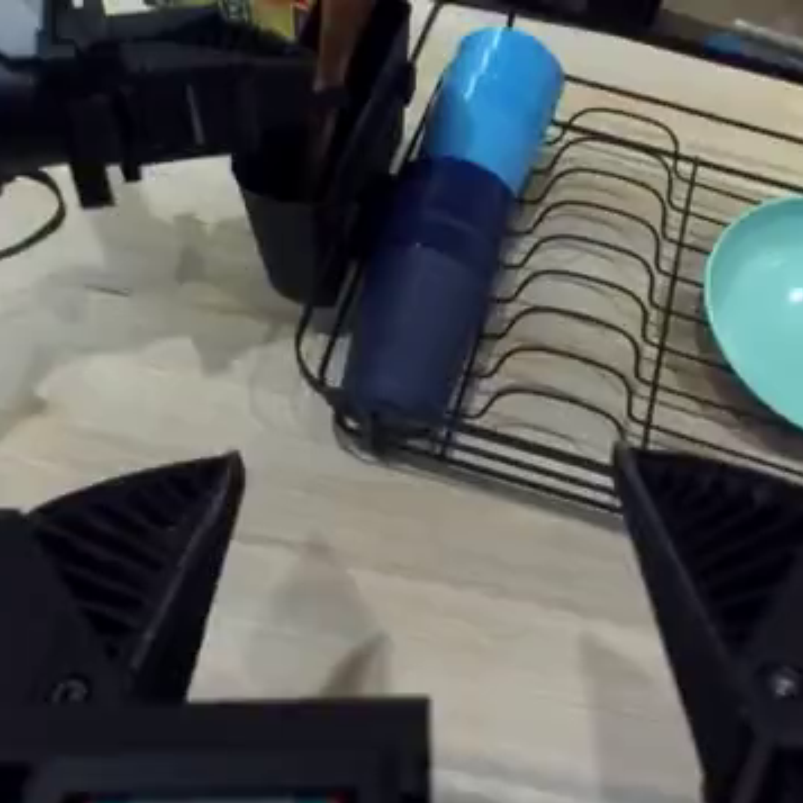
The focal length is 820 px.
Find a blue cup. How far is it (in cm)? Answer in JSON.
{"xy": [500, 91], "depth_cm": 48.2}
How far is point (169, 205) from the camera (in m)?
0.540
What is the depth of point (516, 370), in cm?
50.1
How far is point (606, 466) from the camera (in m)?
0.466
